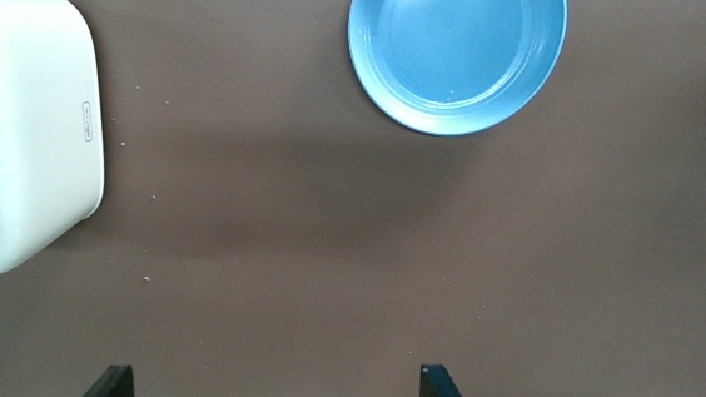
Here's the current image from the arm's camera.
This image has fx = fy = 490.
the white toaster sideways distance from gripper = 8.2in left.
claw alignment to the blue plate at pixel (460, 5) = 5.9in right and 8.3in up.
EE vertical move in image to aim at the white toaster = Up.
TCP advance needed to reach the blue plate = 12.2in.
